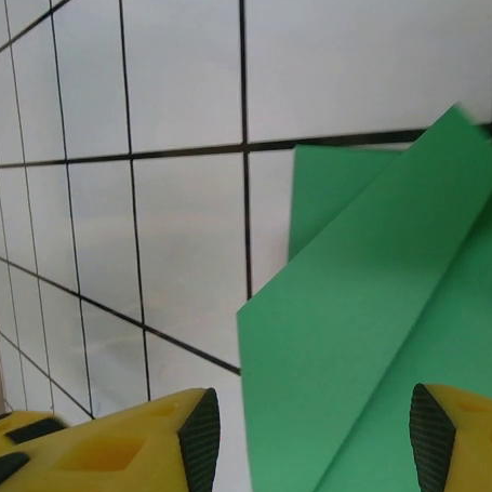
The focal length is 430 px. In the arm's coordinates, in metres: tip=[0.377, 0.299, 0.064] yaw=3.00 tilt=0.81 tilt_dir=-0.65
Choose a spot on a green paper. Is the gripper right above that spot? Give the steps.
Green paper: at (326, 327)
Going straight down, the gripper lands at: (426, 349)
Error right in the picture ≈ -0.027 m
Error up in the picture ≈ 0.005 m
Picture right, in the arm's axes = (cos(yaw), sin(yaw)) = (cos(3.00), sin(3.00)) = (-0.990, 0.141)
Picture up, in the arm's axes = (-sin(yaw), cos(yaw)) = (-0.141, -0.990)
Move = error right × picture right + error up × picture up = -0.027 × (-0.990, 0.141) + 0.005 × (-0.141, -0.990) = (0.026, -0.009) m
Target = tip + move = (0.377, 0.299) + (0.026, -0.009) = (0.403, 0.290) m
Distance to move = √(0.026² + (-0.009)²) = 0.028 m
Lined up (within 0.02 m)? 0.028 ≥ 0.02, so no
